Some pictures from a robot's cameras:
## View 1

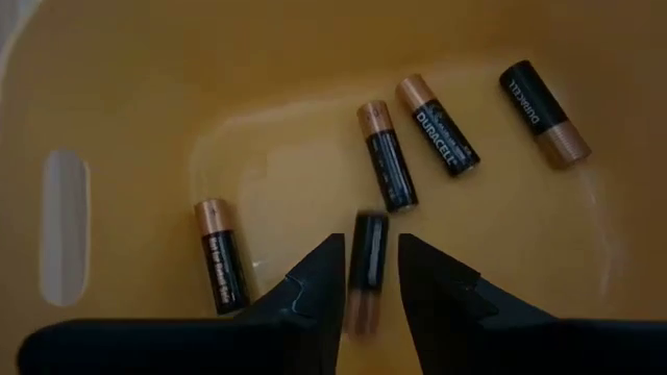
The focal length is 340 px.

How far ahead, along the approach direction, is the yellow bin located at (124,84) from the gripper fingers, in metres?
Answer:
0.029
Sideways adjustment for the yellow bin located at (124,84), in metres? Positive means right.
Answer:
-0.086
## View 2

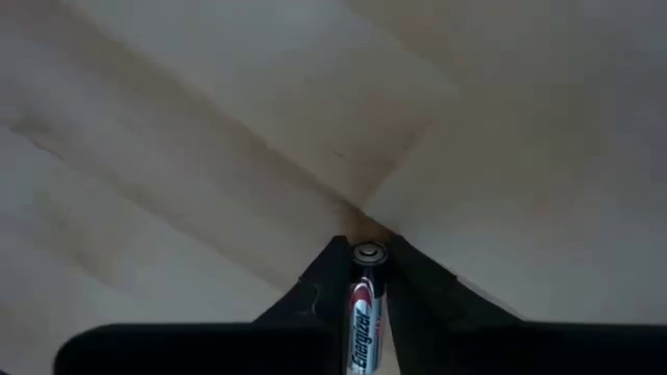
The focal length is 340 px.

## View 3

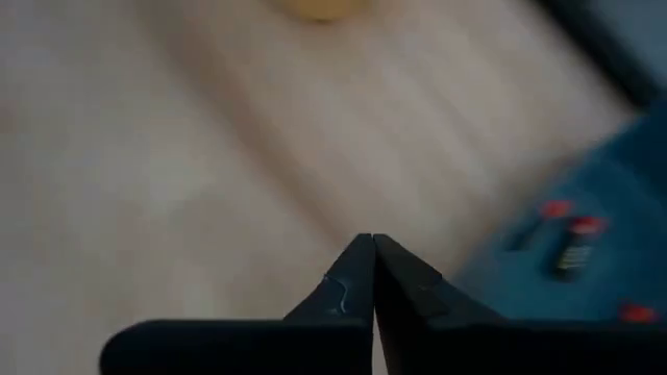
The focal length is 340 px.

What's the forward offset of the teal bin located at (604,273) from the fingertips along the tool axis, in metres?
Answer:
0.104
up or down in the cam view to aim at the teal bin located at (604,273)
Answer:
down
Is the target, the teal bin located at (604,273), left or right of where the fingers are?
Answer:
right
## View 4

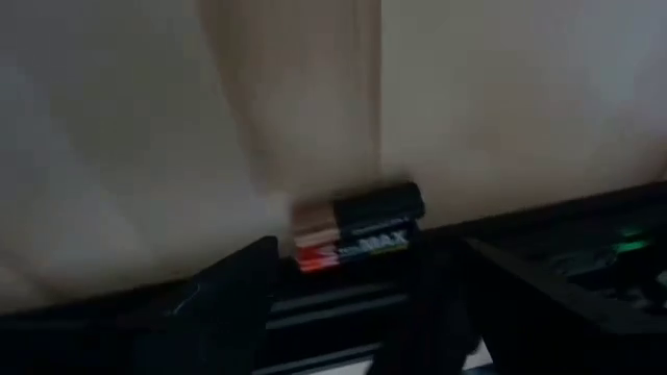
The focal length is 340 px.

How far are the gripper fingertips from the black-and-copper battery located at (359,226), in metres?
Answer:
0.017
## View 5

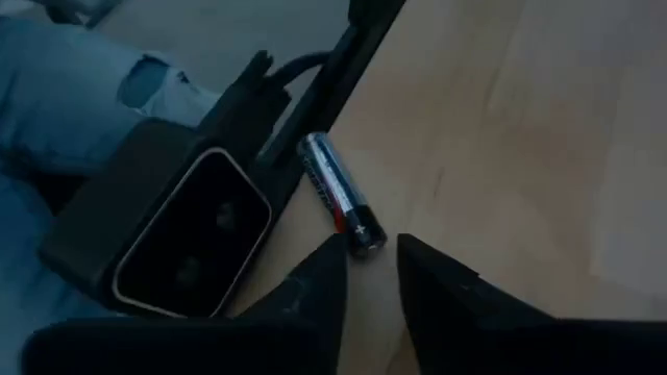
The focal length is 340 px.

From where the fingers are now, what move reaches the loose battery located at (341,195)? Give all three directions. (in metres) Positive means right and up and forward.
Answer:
(-0.009, 0.011, 0.017)
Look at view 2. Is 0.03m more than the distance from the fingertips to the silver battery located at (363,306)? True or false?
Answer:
true
